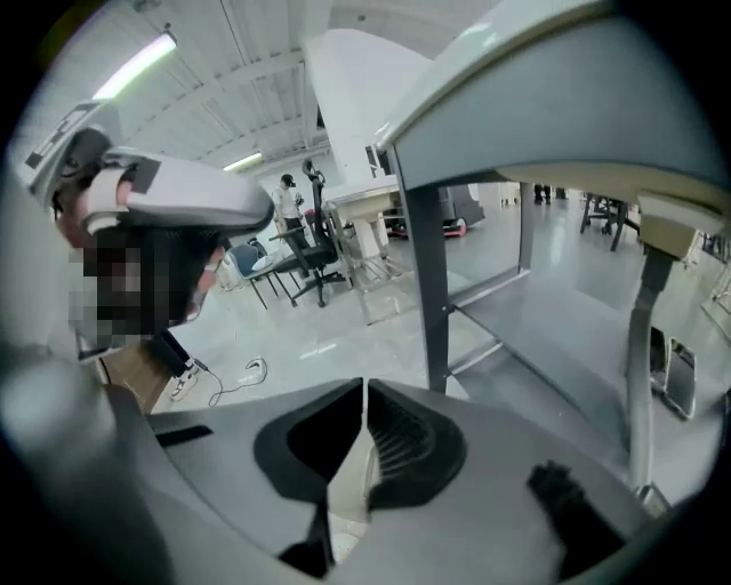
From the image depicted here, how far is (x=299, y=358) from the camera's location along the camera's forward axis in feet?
3.145

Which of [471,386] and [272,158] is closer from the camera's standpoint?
[471,386]

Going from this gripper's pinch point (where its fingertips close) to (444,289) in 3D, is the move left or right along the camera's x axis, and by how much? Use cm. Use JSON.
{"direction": "right", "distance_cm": 15.7}

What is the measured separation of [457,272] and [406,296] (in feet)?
1.731

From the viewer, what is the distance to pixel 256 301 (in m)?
2.032

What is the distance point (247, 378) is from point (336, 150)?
1834 millimetres

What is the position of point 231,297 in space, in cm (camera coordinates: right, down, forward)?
(-241.7, 4.5, 253.4)

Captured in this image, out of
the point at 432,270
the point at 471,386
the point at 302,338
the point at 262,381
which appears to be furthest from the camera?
the point at 302,338

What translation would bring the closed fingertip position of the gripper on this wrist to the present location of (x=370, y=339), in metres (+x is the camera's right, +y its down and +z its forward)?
(0.013, 0.202, 0.850)

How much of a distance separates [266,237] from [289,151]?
2.214 m

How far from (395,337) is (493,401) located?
60.1 cm

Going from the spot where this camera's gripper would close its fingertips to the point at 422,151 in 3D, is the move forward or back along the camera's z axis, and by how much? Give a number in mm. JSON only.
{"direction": "forward", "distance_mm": 56}

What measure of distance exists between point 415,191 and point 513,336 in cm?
28.6

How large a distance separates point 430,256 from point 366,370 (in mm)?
667

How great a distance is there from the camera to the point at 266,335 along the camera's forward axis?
1.262 m

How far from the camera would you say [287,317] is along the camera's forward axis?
1.440 m

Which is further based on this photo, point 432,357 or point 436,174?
point 432,357

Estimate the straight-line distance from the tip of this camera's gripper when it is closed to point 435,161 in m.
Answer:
0.217

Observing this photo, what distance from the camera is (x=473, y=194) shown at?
3.962ft

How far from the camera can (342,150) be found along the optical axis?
3.761ft

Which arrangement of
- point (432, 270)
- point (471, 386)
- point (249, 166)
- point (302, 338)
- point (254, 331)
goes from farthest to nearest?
point (249, 166)
point (254, 331)
point (302, 338)
point (471, 386)
point (432, 270)

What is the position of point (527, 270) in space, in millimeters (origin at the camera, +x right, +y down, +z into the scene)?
(440, -70, 379)

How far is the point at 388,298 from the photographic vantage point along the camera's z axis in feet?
4.190

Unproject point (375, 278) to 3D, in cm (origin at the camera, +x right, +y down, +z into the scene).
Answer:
(5.4, -16.1, 163.9)

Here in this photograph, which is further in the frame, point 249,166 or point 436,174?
point 249,166

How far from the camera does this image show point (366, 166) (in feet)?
4.059

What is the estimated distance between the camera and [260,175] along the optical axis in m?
3.252
